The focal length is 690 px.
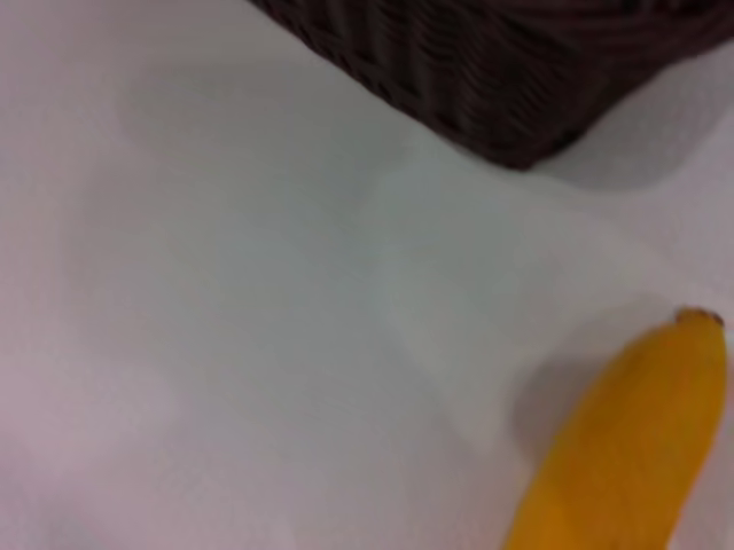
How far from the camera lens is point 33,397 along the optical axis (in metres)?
0.260

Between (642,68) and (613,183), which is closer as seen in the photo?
(642,68)

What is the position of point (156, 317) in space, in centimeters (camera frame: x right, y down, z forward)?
(-8.3, 1.6, 26.6)

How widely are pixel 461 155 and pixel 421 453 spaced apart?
0.117 metres

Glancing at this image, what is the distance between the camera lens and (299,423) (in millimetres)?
252

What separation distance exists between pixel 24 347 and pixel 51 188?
6.5cm

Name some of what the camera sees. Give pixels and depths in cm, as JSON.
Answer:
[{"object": "basket", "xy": [494, 69], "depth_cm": 20.1}]

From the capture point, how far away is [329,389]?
0.836ft

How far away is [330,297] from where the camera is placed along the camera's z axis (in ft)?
0.870

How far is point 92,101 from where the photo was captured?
0.295 meters

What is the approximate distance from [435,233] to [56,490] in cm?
16.7

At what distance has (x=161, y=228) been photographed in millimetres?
277

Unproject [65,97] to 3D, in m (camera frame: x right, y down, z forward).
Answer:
(-0.130, -0.075, 0.296)

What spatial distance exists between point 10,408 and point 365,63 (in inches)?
7.32

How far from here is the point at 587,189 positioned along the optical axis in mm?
273

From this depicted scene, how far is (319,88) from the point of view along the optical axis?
0.958 ft

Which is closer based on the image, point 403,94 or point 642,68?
point 642,68
